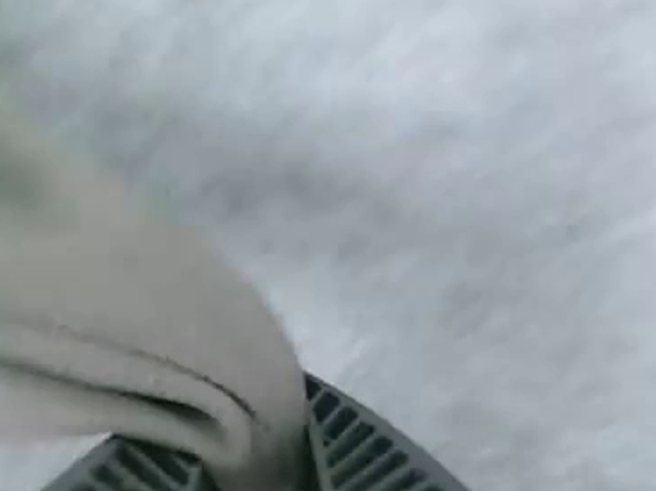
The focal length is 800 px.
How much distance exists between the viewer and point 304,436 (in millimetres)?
132

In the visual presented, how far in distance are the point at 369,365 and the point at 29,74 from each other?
170 millimetres

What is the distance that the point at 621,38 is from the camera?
1.211 ft

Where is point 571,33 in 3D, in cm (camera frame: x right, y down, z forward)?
(10.8, -9.5, 36.1)

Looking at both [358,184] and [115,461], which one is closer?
[115,461]

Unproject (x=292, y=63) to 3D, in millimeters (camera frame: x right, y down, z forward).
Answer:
(-14, -73, 323)

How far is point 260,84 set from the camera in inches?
12.57

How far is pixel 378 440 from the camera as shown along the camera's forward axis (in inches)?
4.78

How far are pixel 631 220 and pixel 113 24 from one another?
23.8cm

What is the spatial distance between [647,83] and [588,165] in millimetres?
50

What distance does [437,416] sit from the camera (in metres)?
0.333

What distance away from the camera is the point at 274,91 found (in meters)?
0.321

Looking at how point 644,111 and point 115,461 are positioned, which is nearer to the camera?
point 115,461

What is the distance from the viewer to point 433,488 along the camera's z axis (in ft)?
0.358

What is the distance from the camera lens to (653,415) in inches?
14.28

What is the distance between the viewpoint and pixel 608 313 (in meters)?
0.360

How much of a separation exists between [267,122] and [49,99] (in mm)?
81

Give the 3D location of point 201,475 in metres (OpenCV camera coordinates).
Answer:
(-0.019, 0.034, 0.119)

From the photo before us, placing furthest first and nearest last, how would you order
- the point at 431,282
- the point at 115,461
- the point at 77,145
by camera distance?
the point at 431,282
the point at 77,145
the point at 115,461

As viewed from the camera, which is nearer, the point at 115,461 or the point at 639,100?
the point at 115,461

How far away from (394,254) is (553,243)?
2.95 inches

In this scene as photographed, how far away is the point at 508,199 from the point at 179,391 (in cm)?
25.0

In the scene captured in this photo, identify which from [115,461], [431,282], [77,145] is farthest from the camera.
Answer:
[431,282]
